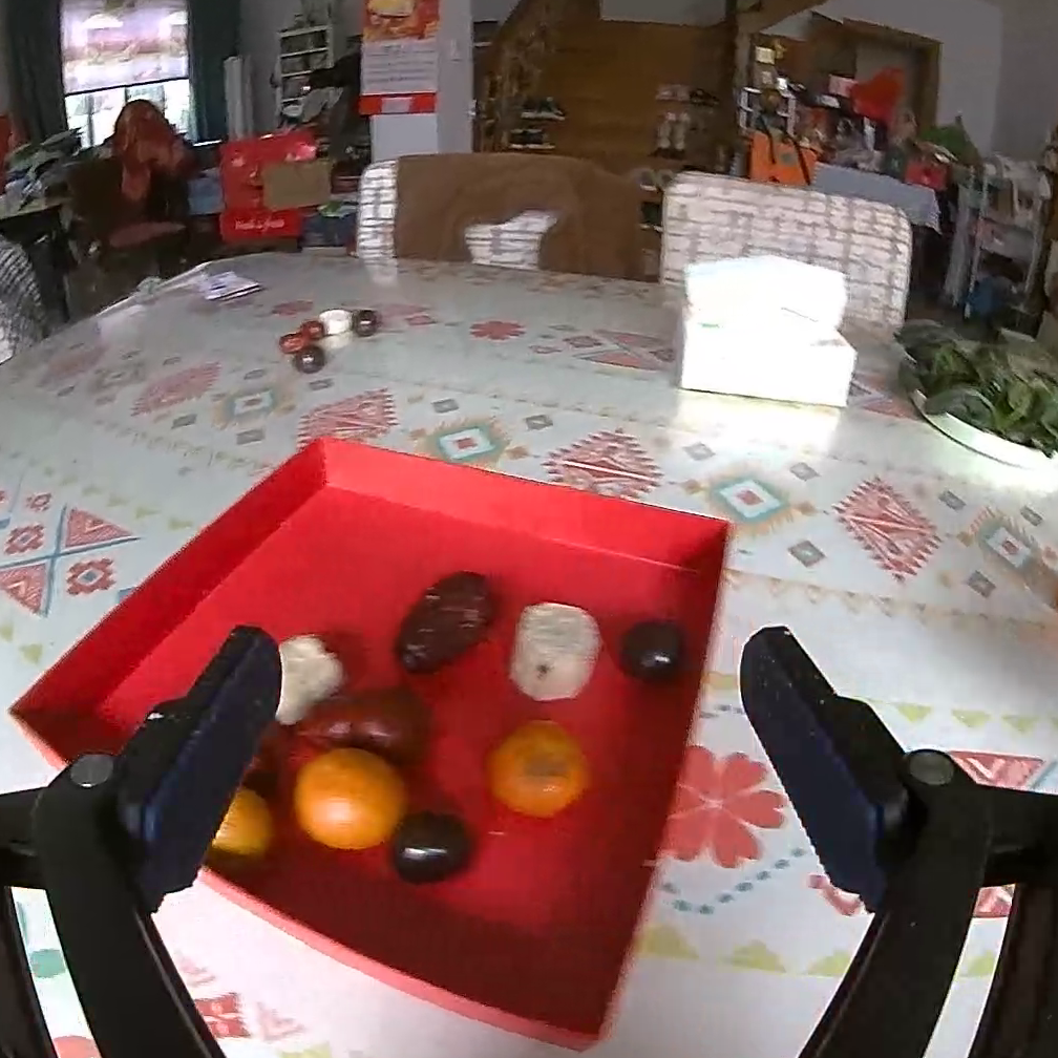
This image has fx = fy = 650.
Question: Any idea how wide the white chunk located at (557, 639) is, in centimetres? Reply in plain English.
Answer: The width of the white chunk located at (557, 639) is 3.2 cm.

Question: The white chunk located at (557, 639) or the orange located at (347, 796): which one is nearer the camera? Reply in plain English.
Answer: Of the white chunk located at (557, 639) and the orange located at (347, 796), nearest the camera position is the orange.

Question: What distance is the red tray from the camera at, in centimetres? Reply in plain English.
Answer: In this image, the depth of the red tray is roughly 15.6 cm.

